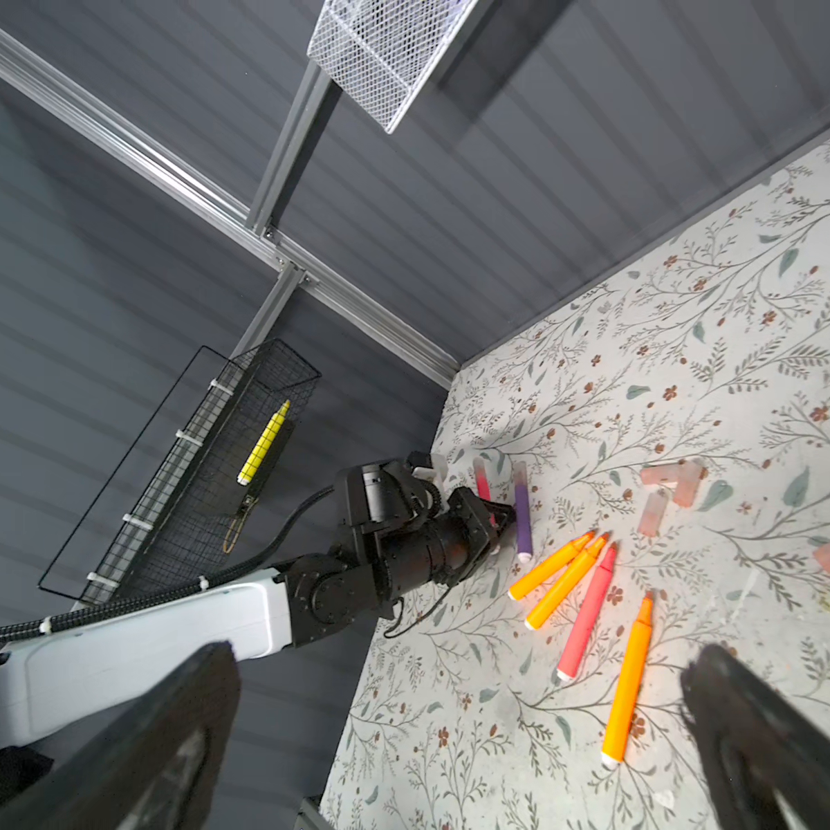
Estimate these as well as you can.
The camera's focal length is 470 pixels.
As seen in the photo, from the orange pen @ (641, 632) the gripper is off to the left.
Shifting the pink pen @ (600, 583) onto where the orange pen @ (641, 632) is means going, along the camera's axes, 1.8cm to the right, 1.8cm down and 5.4cm back.
